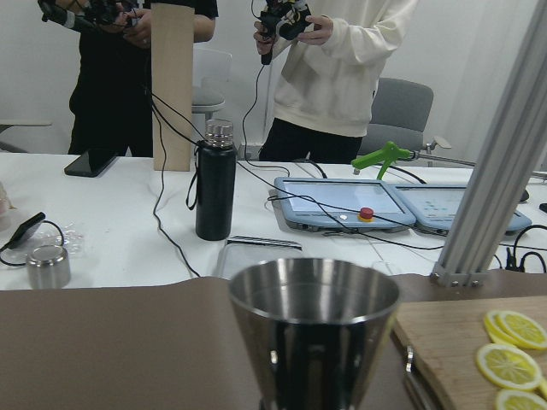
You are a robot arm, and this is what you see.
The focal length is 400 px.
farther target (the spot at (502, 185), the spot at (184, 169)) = The spot at (184, 169).
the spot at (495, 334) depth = 44.5cm.
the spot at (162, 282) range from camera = 64.7cm.
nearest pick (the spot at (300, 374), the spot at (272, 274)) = The spot at (300, 374).
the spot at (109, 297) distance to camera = 45.4cm.
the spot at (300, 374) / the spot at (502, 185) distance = 41.6cm.
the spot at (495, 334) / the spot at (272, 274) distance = 35.6cm.
